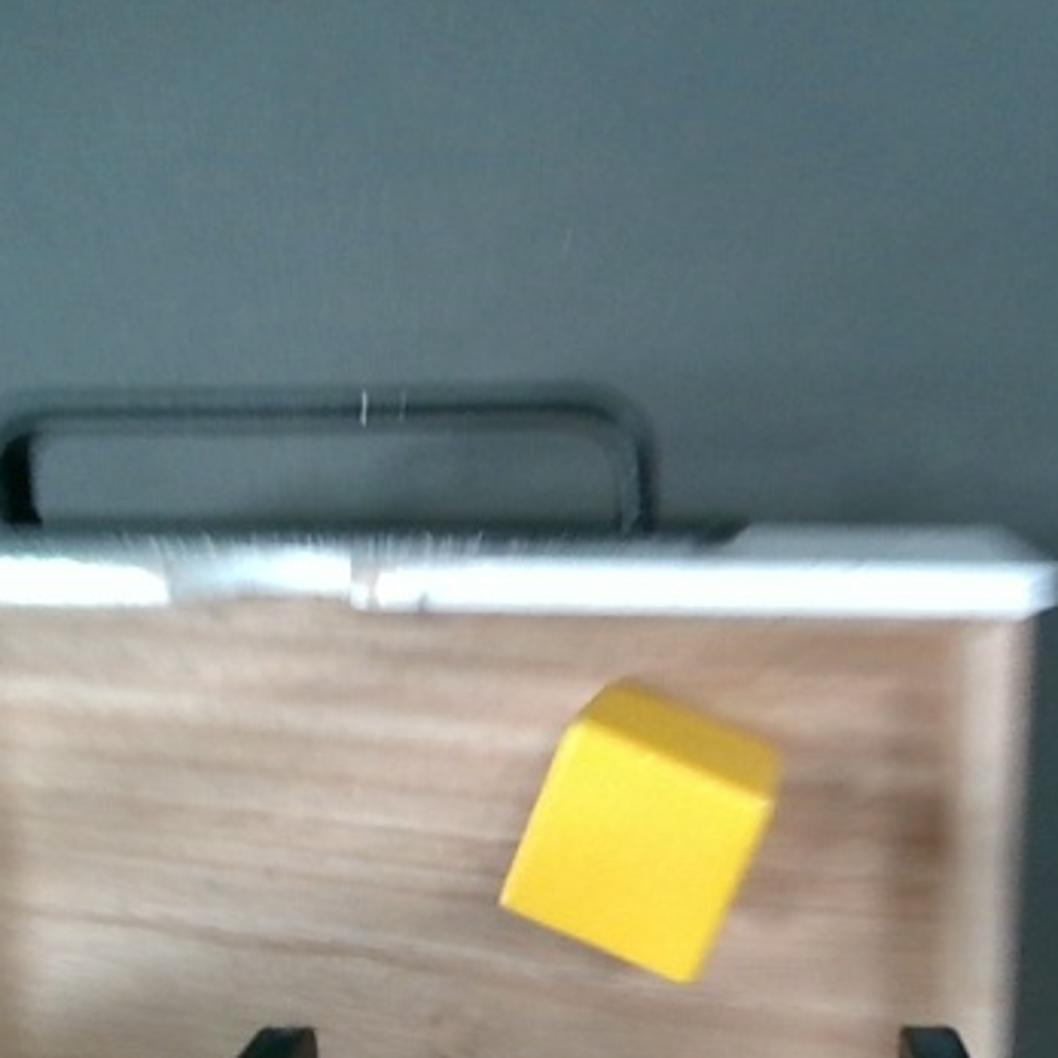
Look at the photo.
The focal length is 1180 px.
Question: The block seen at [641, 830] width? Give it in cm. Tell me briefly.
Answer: The physical width of the block seen at [641, 830] comes out to 4.9 cm.

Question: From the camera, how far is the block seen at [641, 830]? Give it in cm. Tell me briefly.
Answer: The block seen at [641, 830] lies at roughly 26.5 cm from the camera.

